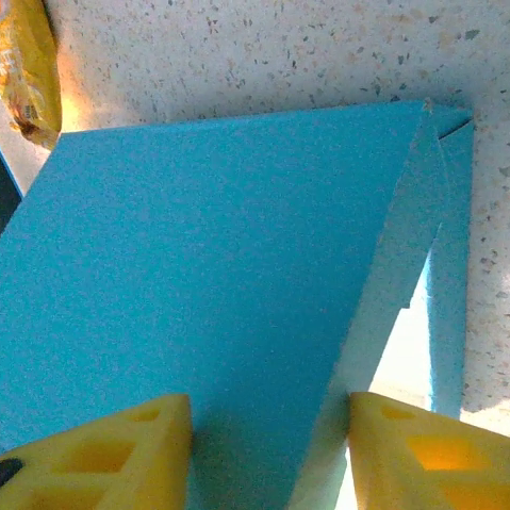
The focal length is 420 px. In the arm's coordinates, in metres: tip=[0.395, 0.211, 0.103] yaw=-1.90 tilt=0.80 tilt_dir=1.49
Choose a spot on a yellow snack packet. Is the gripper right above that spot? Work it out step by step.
Yellow snack packet: at (16, 43)
Going straight down, the gripper lands at: (268, 414)
Offset right in the image ≈ -0.302 m
Offset up in the image ≈ 0.036 m
Image right, in the arm's axes = (cos(yaw), sin(yaw)) = (cos(-1.90), sin(-1.90)) = (-0.323, -0.946)
Image up, in the arm's axes = (-sin(yaw), cos(yaw)) = (0.946, -0.323)
Move = offset right × image right + offset up × image up = -0.302 × (-0.323, -0.946) + 0.036 × (0.946, -0.323) = (0.132, 0.274) m
Target = tip + move = (0.395, 0.211) + (0.132, 0.274) = (0.527, 0.485) m
Distance to move = √(0.132² + 0.274²) = 0.304 m
Lined up (within 0.02 m)? 0.304 ≥ 0.02, so no
